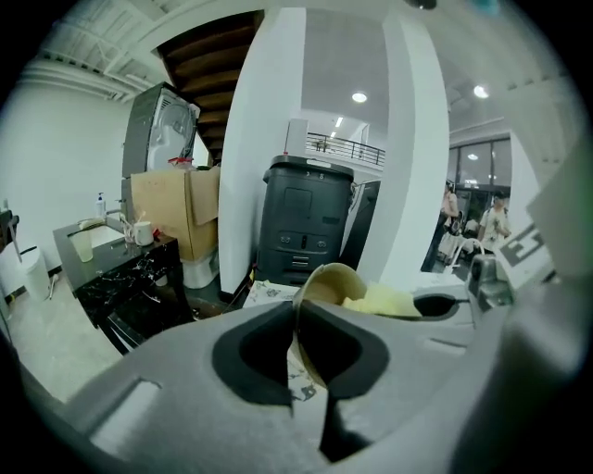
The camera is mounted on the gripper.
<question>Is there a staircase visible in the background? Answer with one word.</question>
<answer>Yes</answer>
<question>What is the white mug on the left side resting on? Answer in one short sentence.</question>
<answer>The white mug is on the black marble-patterned table.</answer>
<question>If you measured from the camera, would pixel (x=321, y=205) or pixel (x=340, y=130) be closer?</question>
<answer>Pixel (x=321, y=205) is nearer.</answer>
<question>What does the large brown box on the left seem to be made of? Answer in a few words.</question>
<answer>Brown cardboard</answer>
